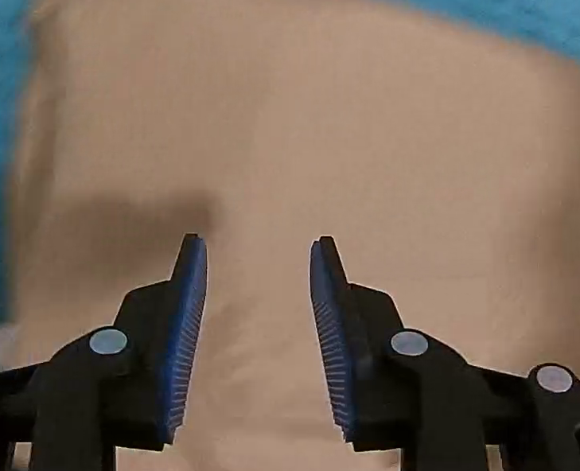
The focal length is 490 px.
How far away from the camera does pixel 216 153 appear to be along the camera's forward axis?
192 mm

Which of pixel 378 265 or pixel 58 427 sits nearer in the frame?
pixel 58 427

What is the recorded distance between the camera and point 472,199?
0.23 metres

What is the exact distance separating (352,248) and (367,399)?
137 millimetres

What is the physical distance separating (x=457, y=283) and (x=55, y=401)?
19.8 centimetres

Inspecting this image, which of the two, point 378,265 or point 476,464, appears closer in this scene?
point 476,464

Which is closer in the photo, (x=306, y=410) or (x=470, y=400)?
(x=470, y=400)

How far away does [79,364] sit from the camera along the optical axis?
7.5 centimetres

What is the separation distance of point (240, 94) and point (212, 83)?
0.01 metres

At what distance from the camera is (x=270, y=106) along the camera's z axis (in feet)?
0.64

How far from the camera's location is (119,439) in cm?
7.0

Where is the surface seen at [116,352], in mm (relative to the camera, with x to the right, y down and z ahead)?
(-29, 21, 78)

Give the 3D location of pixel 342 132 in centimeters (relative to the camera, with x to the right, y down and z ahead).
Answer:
(2.3, -4.3, 20.4)

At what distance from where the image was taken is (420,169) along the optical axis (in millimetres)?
215

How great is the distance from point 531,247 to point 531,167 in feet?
0.14

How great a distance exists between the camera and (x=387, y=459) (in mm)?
239

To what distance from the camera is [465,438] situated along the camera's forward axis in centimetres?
6.3

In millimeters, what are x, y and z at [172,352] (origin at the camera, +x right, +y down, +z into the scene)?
(-20, 21, 83)

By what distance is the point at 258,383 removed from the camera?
0.695 ft

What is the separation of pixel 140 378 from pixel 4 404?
0.02 m

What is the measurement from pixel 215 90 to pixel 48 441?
0.519 feet
